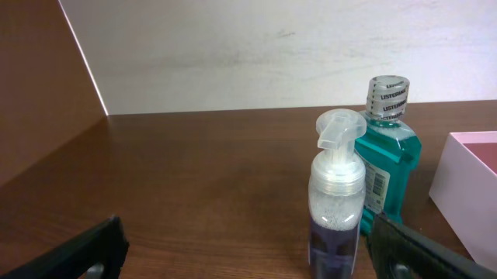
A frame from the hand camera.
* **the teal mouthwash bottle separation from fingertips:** 18 centimeters
